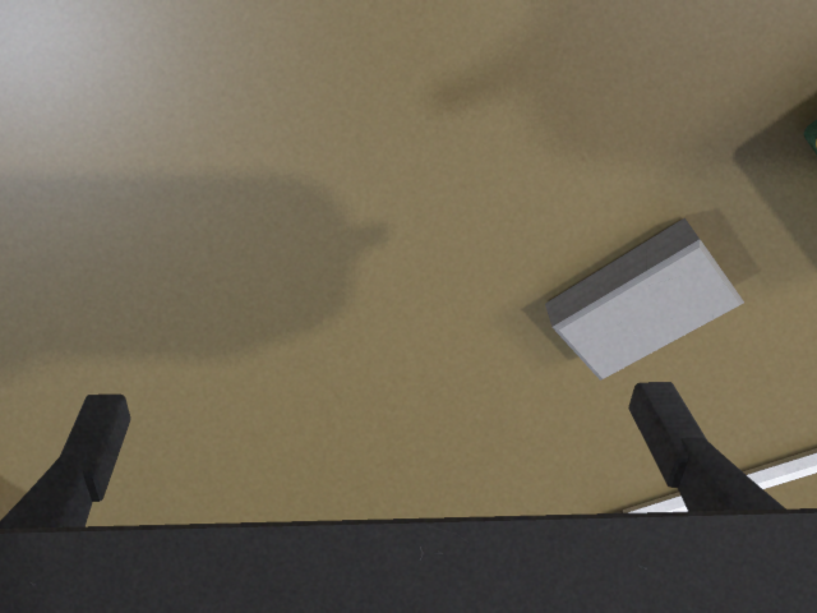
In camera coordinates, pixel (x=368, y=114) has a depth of 206 mm.
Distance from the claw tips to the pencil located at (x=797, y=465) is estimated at 228 mm.
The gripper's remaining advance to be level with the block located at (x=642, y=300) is 83 mm.
